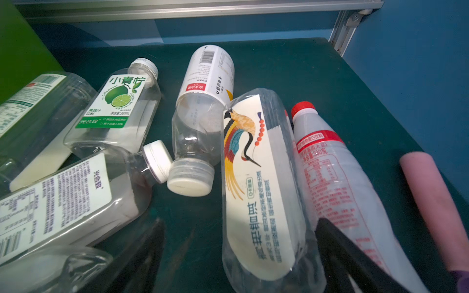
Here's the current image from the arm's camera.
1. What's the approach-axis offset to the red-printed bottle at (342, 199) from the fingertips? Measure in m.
0.02
